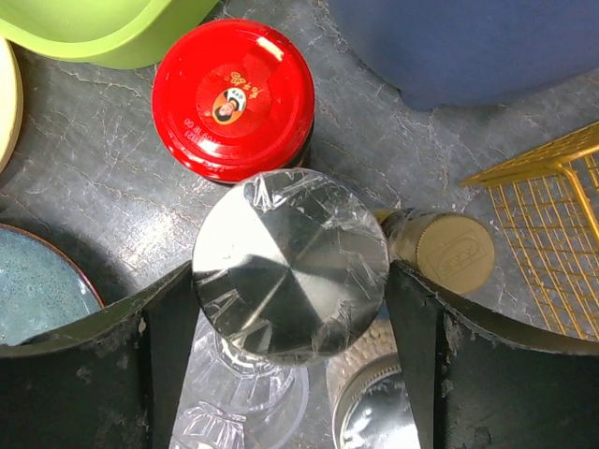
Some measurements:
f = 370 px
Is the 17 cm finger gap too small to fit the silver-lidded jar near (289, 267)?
no
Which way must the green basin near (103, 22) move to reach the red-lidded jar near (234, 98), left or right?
right
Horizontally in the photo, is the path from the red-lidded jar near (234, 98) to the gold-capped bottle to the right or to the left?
right
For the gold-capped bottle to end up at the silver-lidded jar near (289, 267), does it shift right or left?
left
